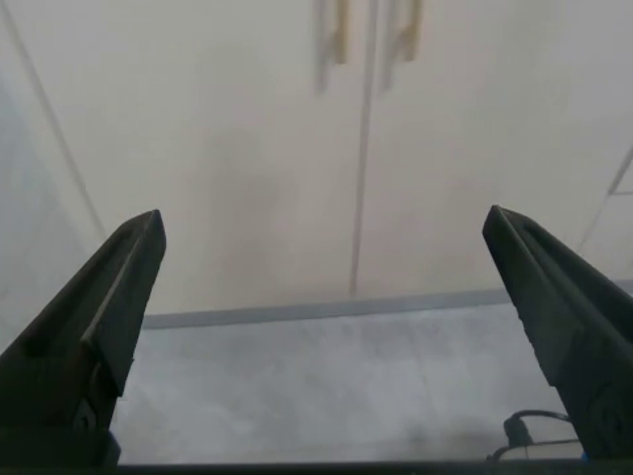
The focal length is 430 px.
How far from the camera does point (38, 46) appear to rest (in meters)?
0.460

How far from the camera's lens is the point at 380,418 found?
0.747 meters

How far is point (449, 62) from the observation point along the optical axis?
546 millimetres

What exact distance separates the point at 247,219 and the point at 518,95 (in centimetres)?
42.3

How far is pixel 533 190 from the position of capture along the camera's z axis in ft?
2.317

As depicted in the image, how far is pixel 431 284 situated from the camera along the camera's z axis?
84.0 centimetres

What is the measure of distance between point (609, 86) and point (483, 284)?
40.0 centimetres

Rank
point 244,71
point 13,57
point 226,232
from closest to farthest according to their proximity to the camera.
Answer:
point 13,57 < point 244,71 < point 226,232

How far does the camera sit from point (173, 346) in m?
0.833

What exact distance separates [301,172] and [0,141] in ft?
1.198

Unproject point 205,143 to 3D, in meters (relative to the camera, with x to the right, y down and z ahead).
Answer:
(-0.154, -0.129, 0.585)

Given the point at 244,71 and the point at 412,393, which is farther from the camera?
the point at 412,393

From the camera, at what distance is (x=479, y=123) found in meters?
0.610

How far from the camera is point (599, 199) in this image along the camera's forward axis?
2.420 feet

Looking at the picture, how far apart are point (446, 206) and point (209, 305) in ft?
1.517

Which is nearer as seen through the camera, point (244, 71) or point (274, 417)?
point (244, 71)

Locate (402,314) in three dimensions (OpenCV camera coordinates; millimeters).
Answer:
(177, 160, 905)
